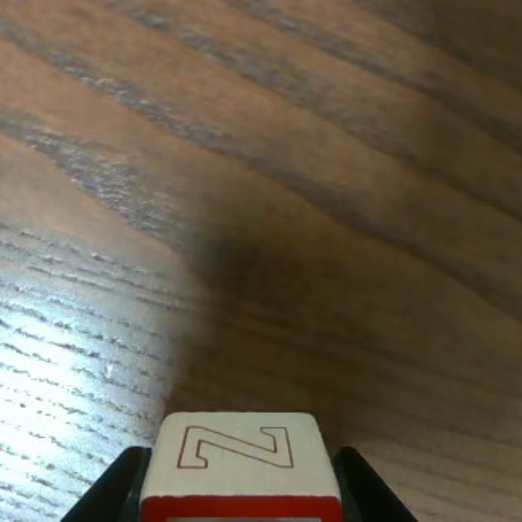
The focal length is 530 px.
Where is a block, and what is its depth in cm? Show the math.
Pixel: (240, 514)
Edges: (142, 496), (339, 496)
Size in pixels = 339 - 142 = 197 px
Physical size ~ 2.8 cm
Depth = focal length * physical size / size in pixels = 530 * 2.8 / 197 = 7.5 cm
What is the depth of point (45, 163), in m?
0.096
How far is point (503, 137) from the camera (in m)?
0.096
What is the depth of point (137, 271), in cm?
10.0
